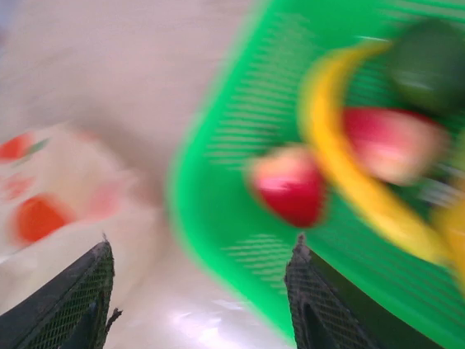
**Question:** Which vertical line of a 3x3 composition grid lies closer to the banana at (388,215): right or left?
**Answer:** Right.

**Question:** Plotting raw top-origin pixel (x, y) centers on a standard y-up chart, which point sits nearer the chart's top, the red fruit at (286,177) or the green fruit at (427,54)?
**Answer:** The red fruit.

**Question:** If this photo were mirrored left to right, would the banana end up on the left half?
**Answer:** Yes.

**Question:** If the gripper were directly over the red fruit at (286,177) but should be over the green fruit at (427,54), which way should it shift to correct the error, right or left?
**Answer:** Right.

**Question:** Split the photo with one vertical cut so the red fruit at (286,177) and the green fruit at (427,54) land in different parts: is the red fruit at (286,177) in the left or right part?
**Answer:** Left.

